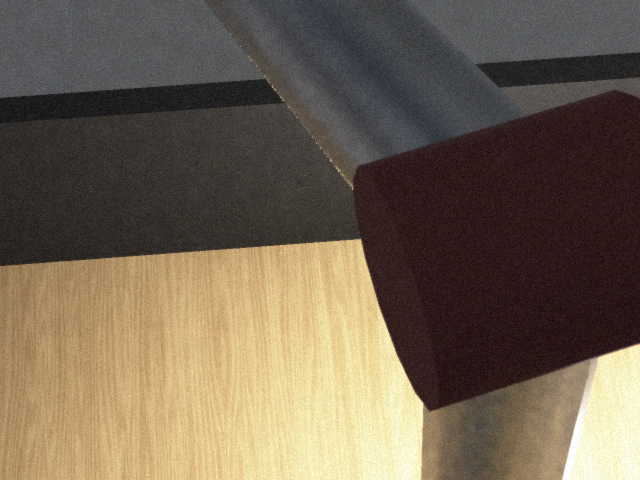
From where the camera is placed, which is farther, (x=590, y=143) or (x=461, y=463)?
(x=461, y=463)

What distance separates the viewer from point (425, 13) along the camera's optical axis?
2.341 meters

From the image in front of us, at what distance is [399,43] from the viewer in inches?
19.26

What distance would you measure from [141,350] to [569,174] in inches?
30.94

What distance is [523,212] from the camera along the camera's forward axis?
1.346 feet

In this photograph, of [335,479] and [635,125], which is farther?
[335,479]

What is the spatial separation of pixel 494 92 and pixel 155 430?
71.8 cm

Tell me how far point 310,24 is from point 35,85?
183.7 centimetres

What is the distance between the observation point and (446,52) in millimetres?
488

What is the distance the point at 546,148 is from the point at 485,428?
11.6cm

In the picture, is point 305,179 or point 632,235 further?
point 305,179

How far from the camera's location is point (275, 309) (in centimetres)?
117.7

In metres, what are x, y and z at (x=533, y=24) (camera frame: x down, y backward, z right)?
(-0.348, -2.332, 0.345)

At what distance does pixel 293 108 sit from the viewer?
20.64 inches

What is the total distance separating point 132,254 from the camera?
3.916 feet

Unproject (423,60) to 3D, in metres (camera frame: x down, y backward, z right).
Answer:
(-0.060, -0.479, 0.034)

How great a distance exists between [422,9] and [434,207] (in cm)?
197.2

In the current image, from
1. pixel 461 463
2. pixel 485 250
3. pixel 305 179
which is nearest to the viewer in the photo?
pixel 485 250

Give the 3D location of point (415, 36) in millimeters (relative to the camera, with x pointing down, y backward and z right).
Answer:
(-70, -494, 33)

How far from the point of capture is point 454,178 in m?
0.418

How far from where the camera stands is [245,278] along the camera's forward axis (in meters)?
1.188

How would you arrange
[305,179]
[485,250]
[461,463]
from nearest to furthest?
[485,250] < [461,463] < [305,179]

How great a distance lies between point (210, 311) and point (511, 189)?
78.0 centimetres
